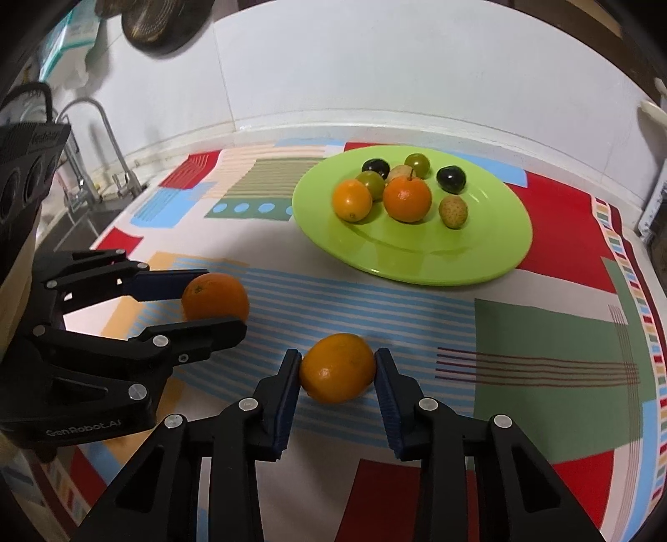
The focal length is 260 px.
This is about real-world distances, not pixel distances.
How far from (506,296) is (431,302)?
6.0 cm

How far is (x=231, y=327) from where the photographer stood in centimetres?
11.4

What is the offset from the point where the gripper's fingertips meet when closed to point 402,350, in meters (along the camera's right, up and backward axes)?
(0.036, 0.001, -0.009)

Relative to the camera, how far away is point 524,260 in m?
0.173

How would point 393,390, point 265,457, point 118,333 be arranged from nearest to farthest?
point 265,457 → point 393,390 → point 118,333

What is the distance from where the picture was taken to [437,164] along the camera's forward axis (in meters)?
0.250

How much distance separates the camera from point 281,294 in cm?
17.0

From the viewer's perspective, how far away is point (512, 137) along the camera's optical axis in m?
0.231

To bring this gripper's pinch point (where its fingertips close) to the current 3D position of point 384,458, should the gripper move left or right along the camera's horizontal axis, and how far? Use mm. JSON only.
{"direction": "right", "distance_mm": 21}

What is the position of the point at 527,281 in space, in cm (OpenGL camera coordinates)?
(14.7, 0.4, -15.9)

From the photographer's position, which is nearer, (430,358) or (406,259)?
(430,358)

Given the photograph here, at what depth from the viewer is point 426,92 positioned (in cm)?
23.1

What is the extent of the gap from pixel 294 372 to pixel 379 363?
0.113 ft

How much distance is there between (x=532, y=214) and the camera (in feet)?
0.681

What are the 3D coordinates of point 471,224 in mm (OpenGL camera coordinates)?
(114, 53, -193)

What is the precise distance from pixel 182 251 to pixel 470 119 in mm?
360

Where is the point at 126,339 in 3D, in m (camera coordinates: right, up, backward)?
(-0.169, -0.042, -0.152)

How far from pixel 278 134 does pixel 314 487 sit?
38.9 centimetres

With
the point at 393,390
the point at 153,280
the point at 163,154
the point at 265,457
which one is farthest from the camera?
the point at 163,154

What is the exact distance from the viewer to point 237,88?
0.271 metres

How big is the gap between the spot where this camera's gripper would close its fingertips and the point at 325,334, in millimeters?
23

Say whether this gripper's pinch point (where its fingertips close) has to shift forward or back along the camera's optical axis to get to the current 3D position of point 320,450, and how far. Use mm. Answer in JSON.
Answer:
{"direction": "back", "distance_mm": 22}

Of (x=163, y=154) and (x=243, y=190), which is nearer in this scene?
(x=243, y=190)

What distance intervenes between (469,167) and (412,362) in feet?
0.756

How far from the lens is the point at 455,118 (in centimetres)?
24.5

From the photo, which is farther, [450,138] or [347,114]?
[347,114]

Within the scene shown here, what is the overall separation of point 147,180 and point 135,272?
17.43 inches
